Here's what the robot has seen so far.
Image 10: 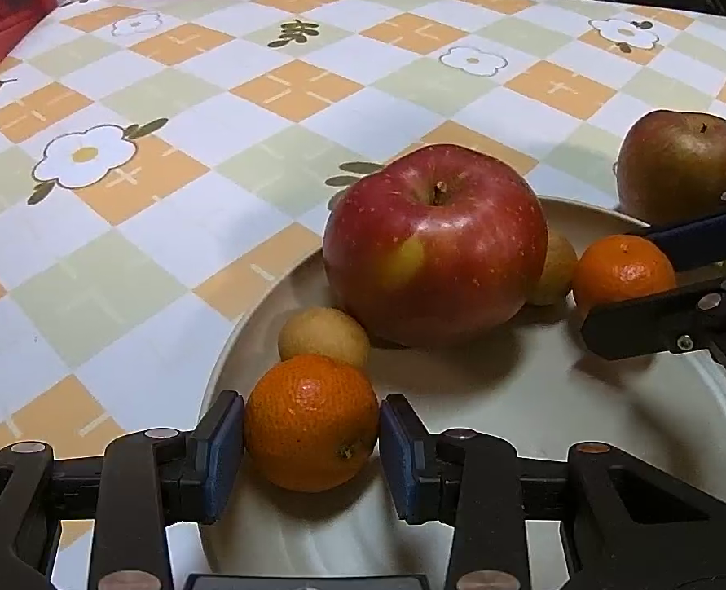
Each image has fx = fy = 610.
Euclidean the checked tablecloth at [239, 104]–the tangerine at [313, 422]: 230 mm.
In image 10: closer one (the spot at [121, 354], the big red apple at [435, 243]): The big red apple at [435, 243].
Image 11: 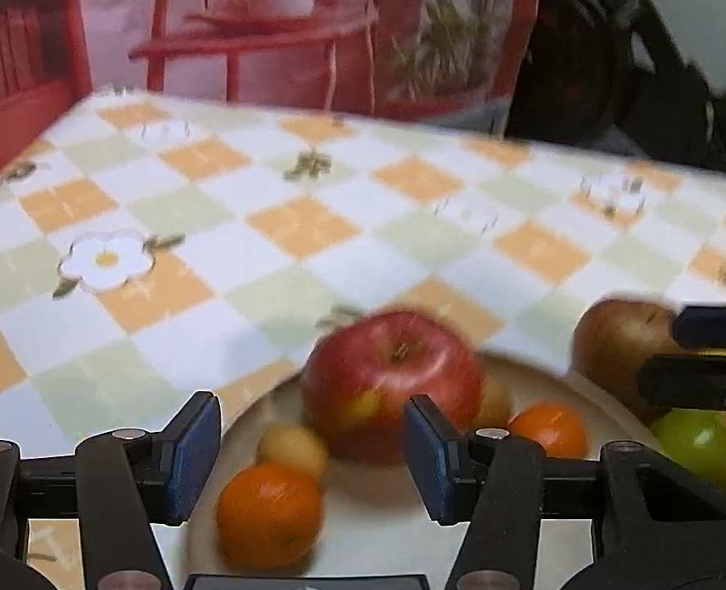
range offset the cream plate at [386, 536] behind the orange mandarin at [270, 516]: 35 mm.
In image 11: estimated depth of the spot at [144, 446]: 104 mm.
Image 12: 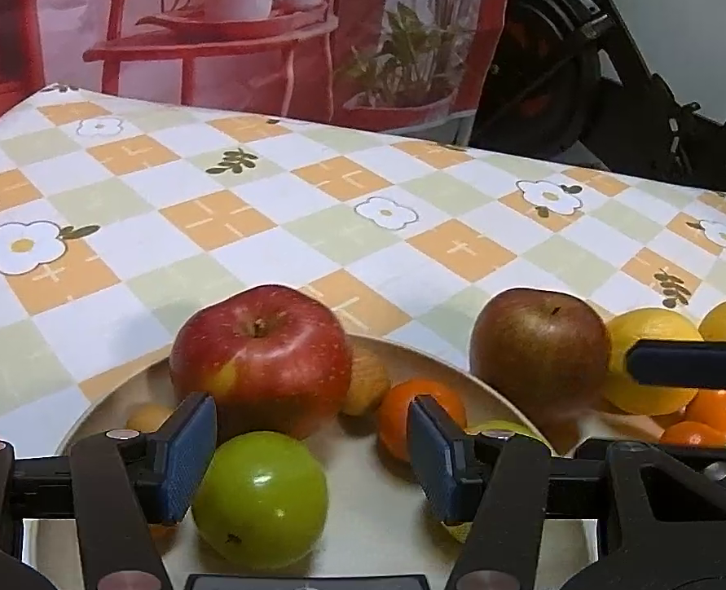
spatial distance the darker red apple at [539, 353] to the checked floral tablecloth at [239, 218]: 212 mm.
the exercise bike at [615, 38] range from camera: 1203 mm.
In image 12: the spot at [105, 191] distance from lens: 374 mm.
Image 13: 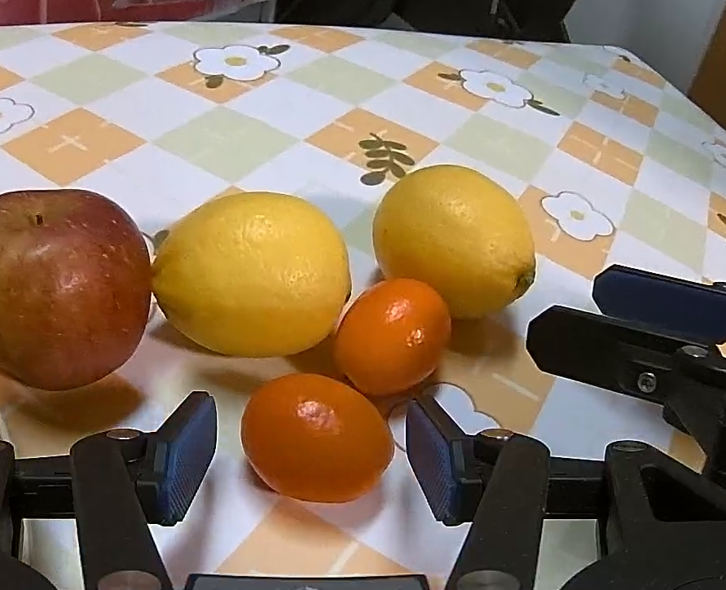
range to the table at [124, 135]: 285 mm.
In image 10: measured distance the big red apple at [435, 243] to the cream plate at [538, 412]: 71 mm.
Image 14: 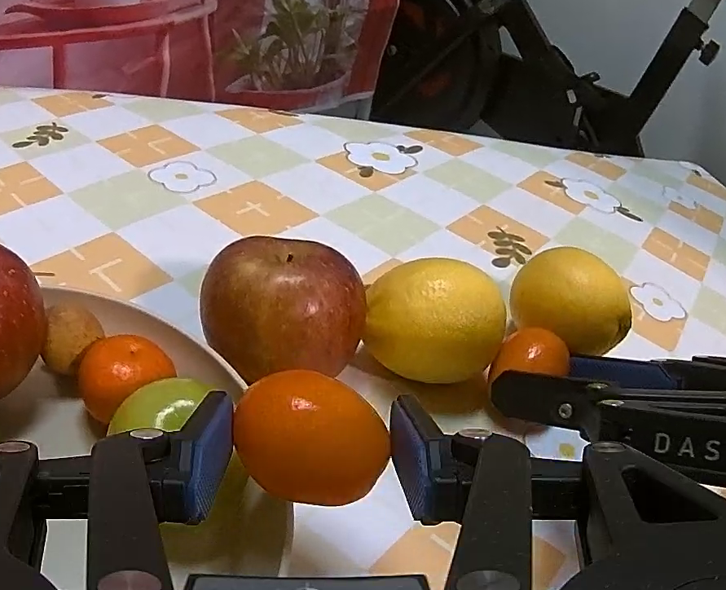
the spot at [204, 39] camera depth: 946 mm.
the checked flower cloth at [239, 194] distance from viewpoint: 369 mm.
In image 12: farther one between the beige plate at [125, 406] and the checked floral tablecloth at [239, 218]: The checked floral tablecloth.
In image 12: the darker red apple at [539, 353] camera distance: 246 mm.
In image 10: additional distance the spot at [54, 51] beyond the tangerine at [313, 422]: 236 mm.
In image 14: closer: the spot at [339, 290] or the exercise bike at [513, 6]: The spot at [339, 290].
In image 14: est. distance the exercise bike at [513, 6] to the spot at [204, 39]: 686 mm.
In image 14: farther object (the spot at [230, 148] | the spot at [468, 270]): The spot at [230, 148].
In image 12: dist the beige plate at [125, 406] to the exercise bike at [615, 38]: 1335 mm.
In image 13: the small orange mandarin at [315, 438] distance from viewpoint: 143 mm.
